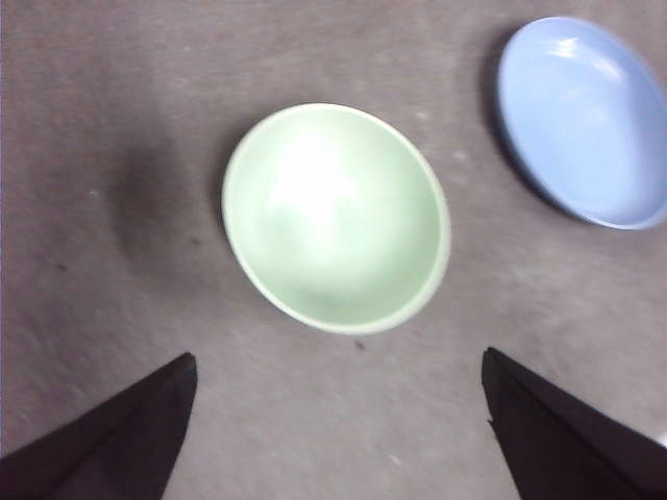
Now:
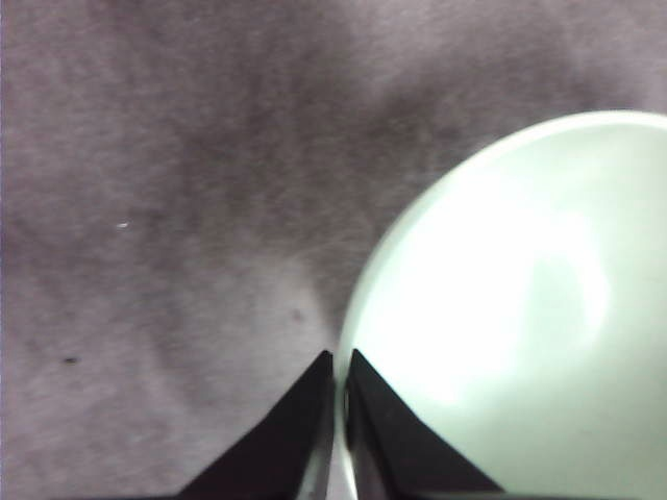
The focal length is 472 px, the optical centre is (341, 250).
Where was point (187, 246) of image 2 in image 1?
[130, 203]
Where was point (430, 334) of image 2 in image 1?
[266, 236]
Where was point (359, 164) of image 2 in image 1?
[221, 163]
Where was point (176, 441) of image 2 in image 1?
[124, 313]
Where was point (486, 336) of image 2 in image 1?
[298, 241]
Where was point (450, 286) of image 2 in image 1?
[275, 214]
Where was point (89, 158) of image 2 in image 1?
[76, 160]
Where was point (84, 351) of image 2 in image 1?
[69, 261]
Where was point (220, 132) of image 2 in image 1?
[147, 148]
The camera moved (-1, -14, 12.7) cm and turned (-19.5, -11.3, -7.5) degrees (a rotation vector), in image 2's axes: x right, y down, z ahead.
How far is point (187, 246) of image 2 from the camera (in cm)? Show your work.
In image 1: (130, 203)
Lens distortion: small
Without the rotation = (130, 203) rotated by (19.5, 11.3, 7.5) degrees = (237, 14)
Shift in y = 14 - 246 = -232 px
Pixels from centre = 14 - 250 = -236 px
Depth = (focal length * move down - pixels from centre * move ahead) / shift = (472 * (-14) - (-236) * 12.7) / (-232) = (-6608 - (-2997.2)) / (-232) = -3610.8 / (-232) = 15.6 cm
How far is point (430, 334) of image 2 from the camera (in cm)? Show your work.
In image 1: (266, 236)
Lens distortion: small
Without the rotation = (266, 236) rotated by (19.5, 11.3, 7.5) degrees = (372, 64)
Shift in y = 64 - 334 = -270 px
Pixels from centre = 64 - 250 = -186 px
Depth = (focal length * move down - pixels from centre * move ahead) / shift = (472 * (-14) - (-186) * 12.7) / (-270) = (-6608 - (-2362.2)) / (-270) = -4245.8 / (-270) = 15.7 cm
